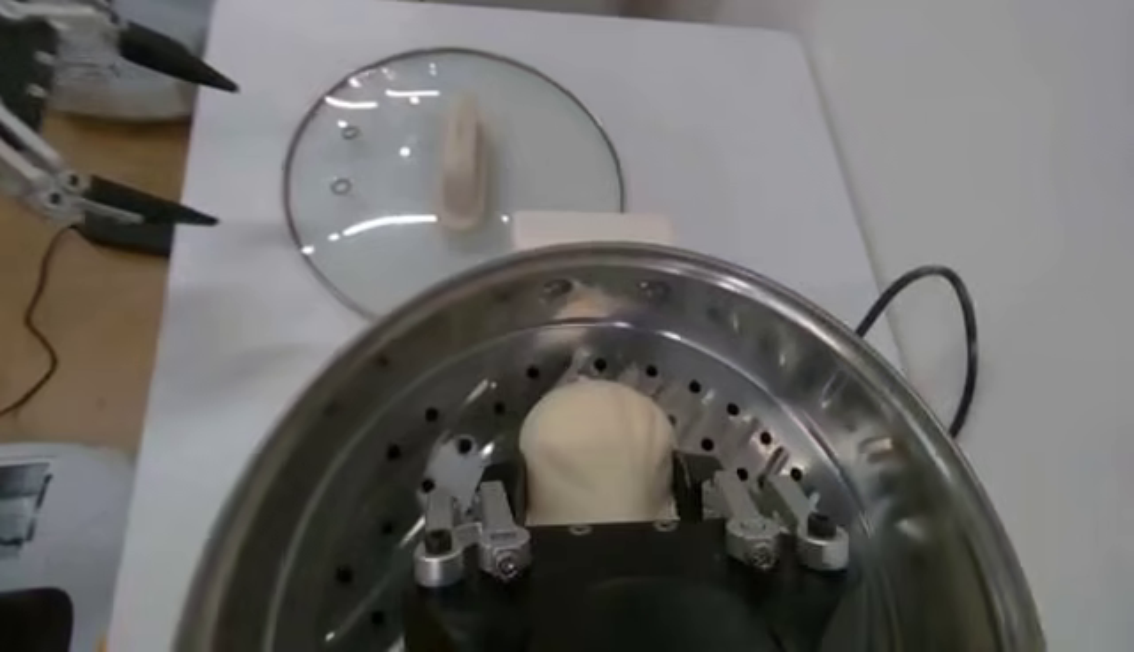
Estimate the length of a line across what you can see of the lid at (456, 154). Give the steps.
Physical size ≈ 27.2 cm
Endpoints: (291, 226), (577, 102)
Size in pixels = √((577 − 291)² + (226 − 102)²) = 312 px
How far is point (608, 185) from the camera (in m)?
0.511
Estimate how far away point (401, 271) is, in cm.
45.2
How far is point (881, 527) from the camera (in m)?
0.263
